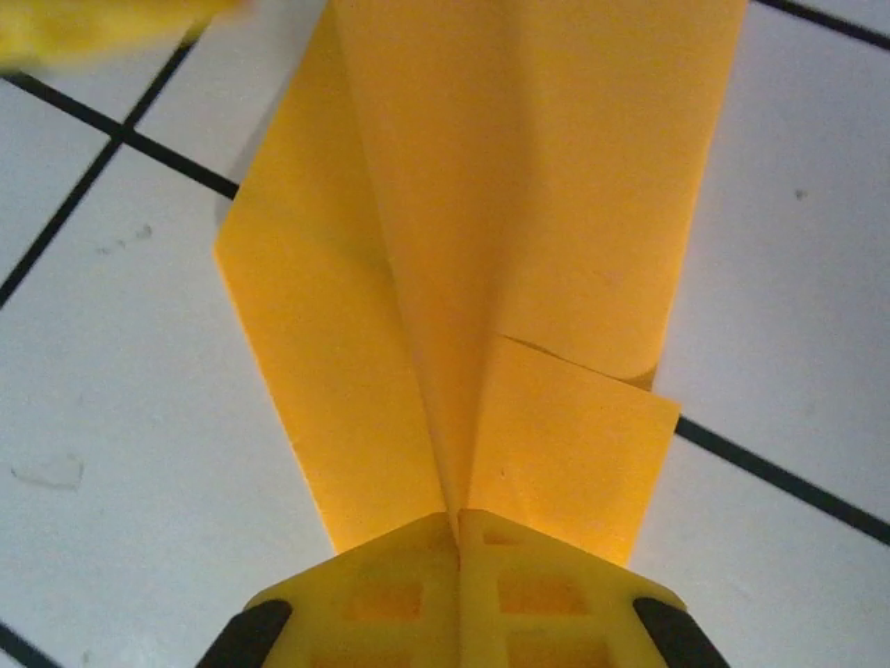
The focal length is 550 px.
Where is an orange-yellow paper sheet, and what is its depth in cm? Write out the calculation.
Location: (452, 237)
Endpoints: (219, 260), (676, 280)
Size in pixels = √((676 - 219)² + (280 - 260)²) = 457 px
True size ≈ 9.8 cm
Distance = focal length · true size / size in pixels = 550 · 9.8 / 457 = 11.8 cm
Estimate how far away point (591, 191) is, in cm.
11.6
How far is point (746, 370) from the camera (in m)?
0.11
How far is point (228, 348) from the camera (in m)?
0.12
